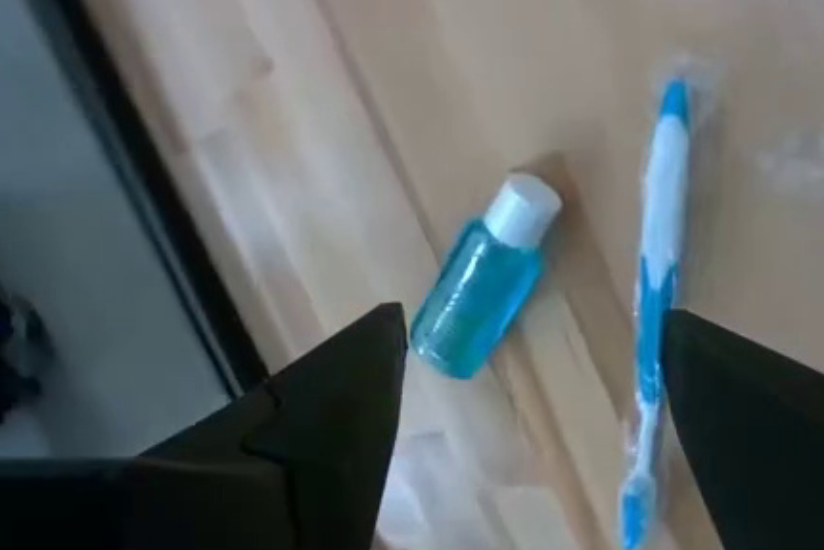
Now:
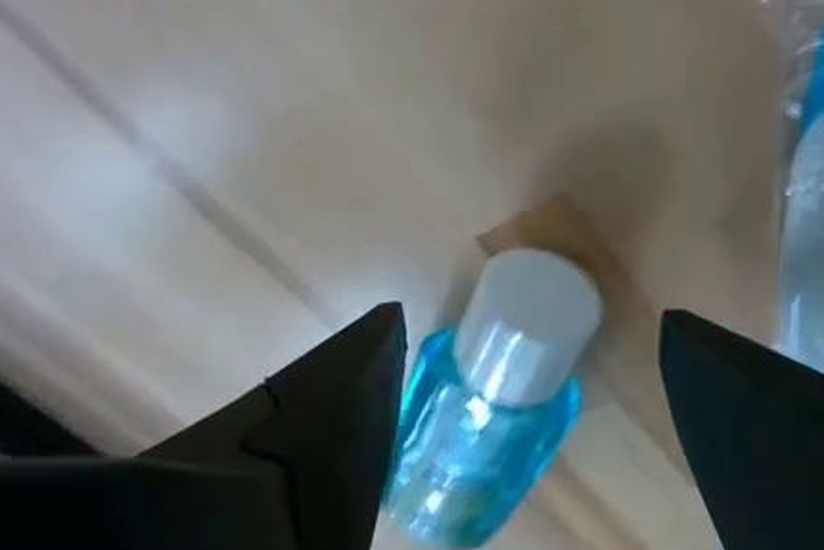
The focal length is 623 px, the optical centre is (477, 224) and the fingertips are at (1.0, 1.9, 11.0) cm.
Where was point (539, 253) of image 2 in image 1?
[534, 175]
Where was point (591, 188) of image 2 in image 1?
[568, 149]
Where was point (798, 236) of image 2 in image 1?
[650, 191]
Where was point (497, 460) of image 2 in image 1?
[485, 293]
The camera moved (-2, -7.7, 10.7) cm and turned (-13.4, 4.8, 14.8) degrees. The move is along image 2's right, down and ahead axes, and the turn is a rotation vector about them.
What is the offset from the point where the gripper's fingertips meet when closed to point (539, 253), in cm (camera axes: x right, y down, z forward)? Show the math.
In image 1: (534, 175)
Lens distortion: small
With the camera's turn undone = (534, 175) rotated by (13.4, -4.8, -14.8) degrees = (449, 18)
Disparity in y = 18 - 253 = -235 px
Pixels from centre = 18 - 224 = -206 px
Depth = (focal length * move down - pixels from centre * move ahead) / disparity = (623 * (-7.7) - (-206) * 10.7) / (-235) = (-4797.1 - (-2204.2)) / (-235) = -2592.9 / (-235) = 11.0 cm
Right of the camera = (x - centre x) * depth / focal length = (539 - 477) * 11.0 / 623 = 1.1 cm
Down from the camera = (y - centre y) * depth / focal length = (253 - 224) * 11.0 / 623 = 0.5 cm
From the fingertips = (right, down, depth) - fingertips = (1.1, 0.5, 11.0) - (1.0, 1.9, 11.0) = (0.1, -1.4, 0.0) cm
If I closed now, would that point be between the fingertips? maybe
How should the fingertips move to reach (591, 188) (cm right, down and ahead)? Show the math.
In image 1: (568, 149)
Lens distortion: small
With the camera's turn undone = (568, 149) rotated by (13.4, -4.8, -14.8) degrees = (477, -19)
Disparity in y = -19 - 188 = -207 px
Pixels from centre = -19 - 224 = -243 px
Depth = (focal length * move down - pixels from centre * move ahead) / disparity = (623 * (-7.7) - (-243) * 10.7) / (-207) = (-4797.1 - (-2600.1)) / (-207) = -2197 / (-207) = 10.6 cm
Right of the camera = (x - centre x) * depth / focal length = (591 - 477) * 10.6 / 623 = 1.9 cm
Down from the camera = (y - centre y) * depth / focal length = (188 - 224) * 10.6 / 623 = -0.6 cm
From the fingertips = (right, down, depth) - fingertips = (1.9, -0.6, 10.6) - (1.0, 1.9, 11.0) = (0.9, -2.5, -0.4) cm
If I closed now, would that point be between the fingertips? no
